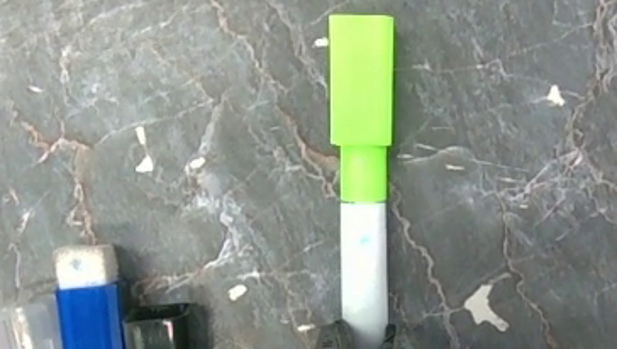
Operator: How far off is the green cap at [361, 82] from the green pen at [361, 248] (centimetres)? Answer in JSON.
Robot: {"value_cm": 3.2}
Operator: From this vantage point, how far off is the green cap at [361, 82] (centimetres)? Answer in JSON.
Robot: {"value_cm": 13.9}
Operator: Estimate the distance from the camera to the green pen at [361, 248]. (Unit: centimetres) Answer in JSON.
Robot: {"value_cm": 14.4}
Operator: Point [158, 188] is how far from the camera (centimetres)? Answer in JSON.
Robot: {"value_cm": 15.2}
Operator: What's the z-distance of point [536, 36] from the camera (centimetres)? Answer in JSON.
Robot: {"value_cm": 14.8}
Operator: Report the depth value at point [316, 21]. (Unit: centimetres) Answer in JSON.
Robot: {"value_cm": 15.0}
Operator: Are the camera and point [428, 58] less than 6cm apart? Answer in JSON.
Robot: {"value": false}
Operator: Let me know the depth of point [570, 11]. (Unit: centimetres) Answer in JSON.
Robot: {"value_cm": 14.8}
